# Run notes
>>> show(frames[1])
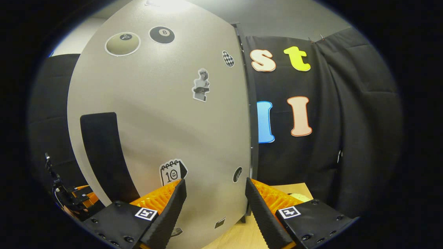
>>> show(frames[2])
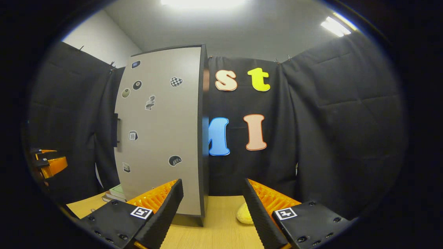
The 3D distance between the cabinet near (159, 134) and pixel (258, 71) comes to 1255mm.
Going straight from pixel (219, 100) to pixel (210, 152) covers 551mm.
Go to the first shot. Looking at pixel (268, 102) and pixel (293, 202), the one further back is pixel (268, 102).
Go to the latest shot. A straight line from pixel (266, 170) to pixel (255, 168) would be 113mm long.
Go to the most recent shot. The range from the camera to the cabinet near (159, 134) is 438mm.
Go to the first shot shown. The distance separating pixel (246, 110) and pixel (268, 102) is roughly 586mm.
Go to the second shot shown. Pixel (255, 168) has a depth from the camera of 1022mm.
